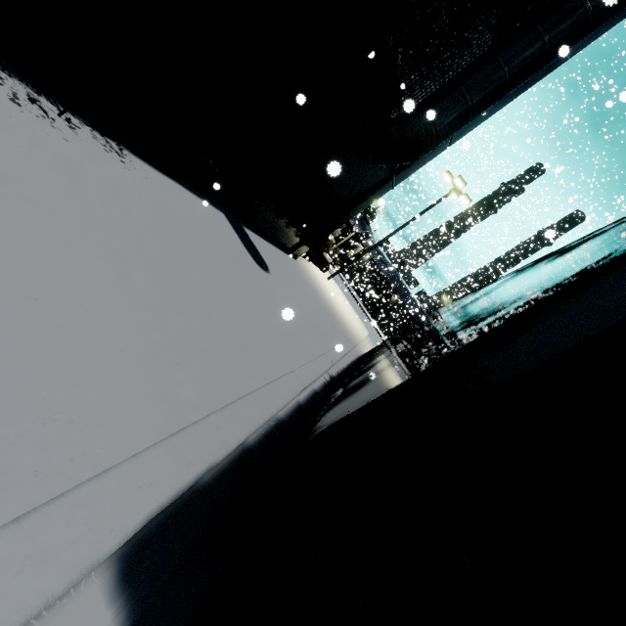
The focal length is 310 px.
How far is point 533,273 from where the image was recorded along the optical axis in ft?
8.94

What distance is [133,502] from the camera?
1764 millimetres

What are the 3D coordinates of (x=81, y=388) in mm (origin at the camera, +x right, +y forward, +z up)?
(-1426, 1930, -467)

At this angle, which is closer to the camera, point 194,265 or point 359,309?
point 194,265

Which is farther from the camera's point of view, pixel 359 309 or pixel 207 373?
pixel 359 309

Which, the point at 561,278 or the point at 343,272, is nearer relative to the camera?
the point at 561,278

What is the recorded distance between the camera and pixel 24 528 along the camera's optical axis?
1322 millimetres

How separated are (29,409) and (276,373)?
3.14 m

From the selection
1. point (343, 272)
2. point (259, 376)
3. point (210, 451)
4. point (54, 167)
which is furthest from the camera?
point (343, 272)

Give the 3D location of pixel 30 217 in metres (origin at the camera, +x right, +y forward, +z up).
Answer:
(-2.13, 2.36, 0.72)

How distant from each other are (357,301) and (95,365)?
39.1 metres

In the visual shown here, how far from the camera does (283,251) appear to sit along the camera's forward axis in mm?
11812

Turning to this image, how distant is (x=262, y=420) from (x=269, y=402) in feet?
1.19

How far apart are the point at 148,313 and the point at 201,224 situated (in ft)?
10.6

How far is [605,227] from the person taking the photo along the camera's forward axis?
8.41 ft

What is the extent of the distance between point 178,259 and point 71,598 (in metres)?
3.32

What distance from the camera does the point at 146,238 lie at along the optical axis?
366 cm

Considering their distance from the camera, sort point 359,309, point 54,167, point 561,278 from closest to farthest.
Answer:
point 561,278
point 54,167
point 359,309

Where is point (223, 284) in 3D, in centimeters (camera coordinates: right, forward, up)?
(-139, 484, 45)

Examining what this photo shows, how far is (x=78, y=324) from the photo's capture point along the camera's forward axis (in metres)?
2.18

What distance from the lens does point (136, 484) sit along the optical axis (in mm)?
1828

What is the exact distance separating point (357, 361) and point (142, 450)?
11847mm

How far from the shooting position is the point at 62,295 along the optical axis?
7.22ft
